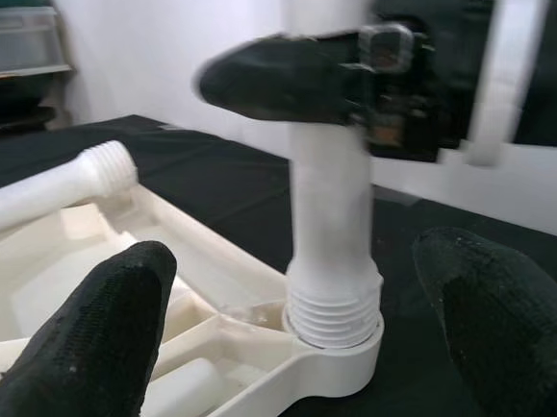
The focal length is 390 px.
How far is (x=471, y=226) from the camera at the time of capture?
0.43 meters

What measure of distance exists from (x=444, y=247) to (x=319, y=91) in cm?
7.8

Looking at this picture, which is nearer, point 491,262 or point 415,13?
point 491,262

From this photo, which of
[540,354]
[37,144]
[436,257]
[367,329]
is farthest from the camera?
[37,144]

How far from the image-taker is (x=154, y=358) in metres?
0.08

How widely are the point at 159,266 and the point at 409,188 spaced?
0.46 m

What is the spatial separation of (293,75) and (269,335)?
152mm

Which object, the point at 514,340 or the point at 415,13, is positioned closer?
the point at 514,340

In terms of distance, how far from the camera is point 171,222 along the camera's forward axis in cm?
40.7

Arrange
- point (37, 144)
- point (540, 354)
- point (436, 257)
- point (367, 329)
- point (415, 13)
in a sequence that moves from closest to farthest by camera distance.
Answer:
point (540, 354) → point (436, 257) → point (415, 13) → point (367, 329) → point (37, 144)

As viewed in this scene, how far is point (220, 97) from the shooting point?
154 mm

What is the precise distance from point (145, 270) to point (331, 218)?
0.12 meters

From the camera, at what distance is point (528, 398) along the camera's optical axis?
0.201ft

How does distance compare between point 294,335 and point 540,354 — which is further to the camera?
point 294,335

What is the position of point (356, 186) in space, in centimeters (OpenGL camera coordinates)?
(3.7, 1.0, -18.8)

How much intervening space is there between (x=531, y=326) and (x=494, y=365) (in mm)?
11

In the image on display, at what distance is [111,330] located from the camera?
0.218ft

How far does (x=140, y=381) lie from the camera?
0.07 meters

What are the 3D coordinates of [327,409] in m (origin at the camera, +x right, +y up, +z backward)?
(0.029, -0.117, -0.226)

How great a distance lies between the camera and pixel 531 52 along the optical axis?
116 millimetres

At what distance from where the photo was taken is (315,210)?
0.20 m

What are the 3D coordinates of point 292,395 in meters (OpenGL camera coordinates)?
(0.008, -0.107, -0.222)

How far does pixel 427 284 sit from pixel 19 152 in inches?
36.74
